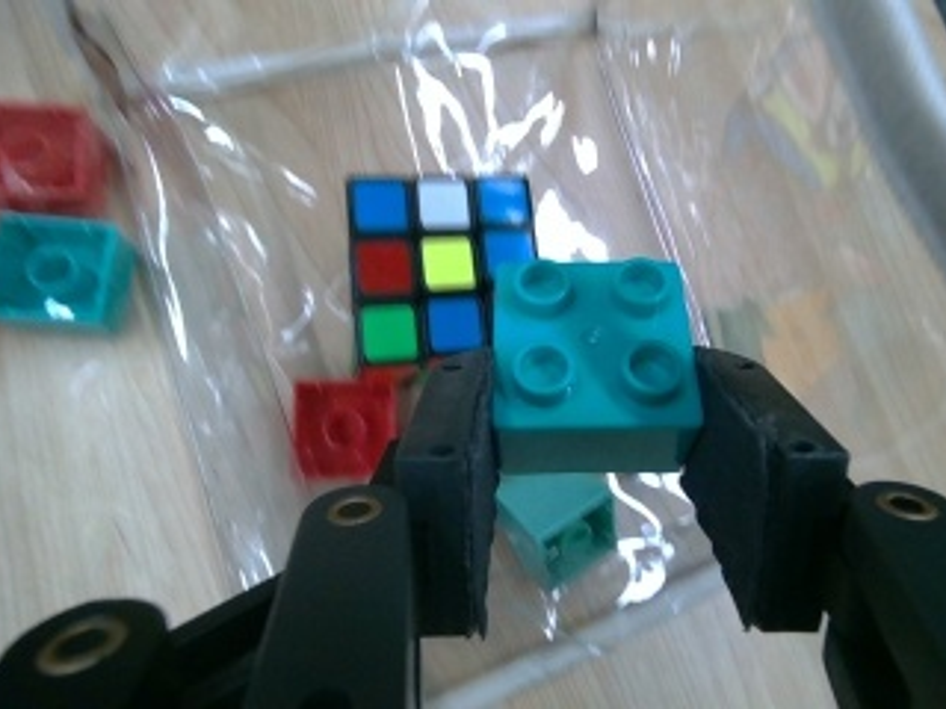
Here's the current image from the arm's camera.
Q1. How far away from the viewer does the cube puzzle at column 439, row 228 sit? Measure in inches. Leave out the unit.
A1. 7.4

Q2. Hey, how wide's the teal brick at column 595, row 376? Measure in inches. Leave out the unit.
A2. 1.2

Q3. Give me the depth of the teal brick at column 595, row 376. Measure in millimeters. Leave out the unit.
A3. 97

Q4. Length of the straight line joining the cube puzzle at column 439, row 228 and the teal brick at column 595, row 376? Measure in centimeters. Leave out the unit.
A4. 10.6

